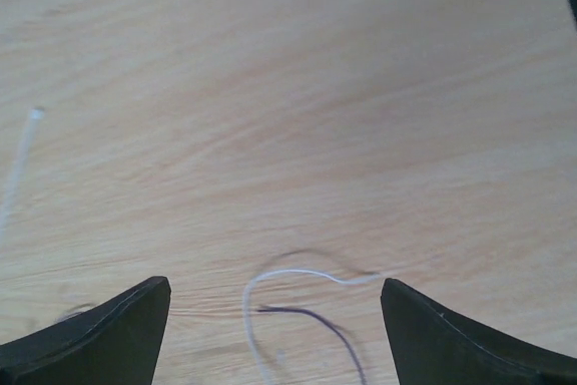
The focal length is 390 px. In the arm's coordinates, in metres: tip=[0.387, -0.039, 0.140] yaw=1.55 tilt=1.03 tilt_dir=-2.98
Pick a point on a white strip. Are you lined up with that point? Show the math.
White strip: at (36, 114)
Where the gripper would land if lowered vertically: (333, 288)
Error right in the image: about -0.257 m
Error up in the image: about 0.153 m
Image right, in the arm's axes = (cos(yaw), sin(yaw)) = (cos(1.55), sin(1.55)) = (0.021, 1.000)
Image up, in the arm's axes = (-sin(yaw), cos(yaw)) = (-1.000, 0.021)
Move = error right * image right + error up * image up = -0.257 * (0.021, 1.000) + 0.153 * (-1.000, 0.021) = (-0.158, -0.254) m
Target = tip + move = (0.387, -0.039) + (-0.158, -0.254) = (0.229, -0.293) m
Length of the move = sqrt((-0.158)^2 + (-0.254)^2) = 0.299 m
Lined up (within 0.02 m)? 0.299 >= 0.02, so no
